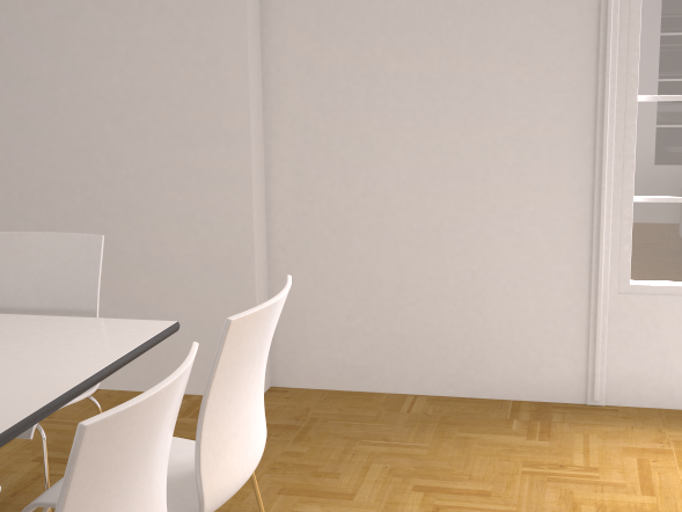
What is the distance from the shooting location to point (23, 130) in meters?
4.59

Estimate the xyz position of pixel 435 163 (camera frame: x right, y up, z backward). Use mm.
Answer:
(405, 392, -4390)

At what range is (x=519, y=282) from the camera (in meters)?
4.40

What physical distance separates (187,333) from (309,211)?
775 mm

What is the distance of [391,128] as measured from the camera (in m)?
4.41

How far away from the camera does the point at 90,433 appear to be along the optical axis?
1524 mm

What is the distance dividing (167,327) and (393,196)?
1764 millimetres

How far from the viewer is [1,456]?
12.8ft

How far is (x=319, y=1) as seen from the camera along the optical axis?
438 cm

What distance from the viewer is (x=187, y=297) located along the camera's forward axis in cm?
456

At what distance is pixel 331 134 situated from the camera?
447 centimetres

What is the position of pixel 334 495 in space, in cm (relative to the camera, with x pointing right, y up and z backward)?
(-2, -82, -351)

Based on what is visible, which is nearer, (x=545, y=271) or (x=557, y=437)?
(x=557, y=437)

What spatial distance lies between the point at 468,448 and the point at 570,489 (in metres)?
0.50

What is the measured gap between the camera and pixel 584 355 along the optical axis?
439cm

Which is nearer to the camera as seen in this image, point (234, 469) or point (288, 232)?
point (234, 469)

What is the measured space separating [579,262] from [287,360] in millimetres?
1380

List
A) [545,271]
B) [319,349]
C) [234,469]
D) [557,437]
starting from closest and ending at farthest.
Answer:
1. [234,469]
2. [557,437]
3. [545,271]
4. [319,349]

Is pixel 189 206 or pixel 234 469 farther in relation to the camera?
pixel 189 206

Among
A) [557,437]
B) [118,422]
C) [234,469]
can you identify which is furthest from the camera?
[557,437]

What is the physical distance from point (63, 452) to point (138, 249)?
102 cm

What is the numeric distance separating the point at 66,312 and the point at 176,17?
63.0 inches

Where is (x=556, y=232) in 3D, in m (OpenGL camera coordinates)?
(0.91, 0.10, -4.33)
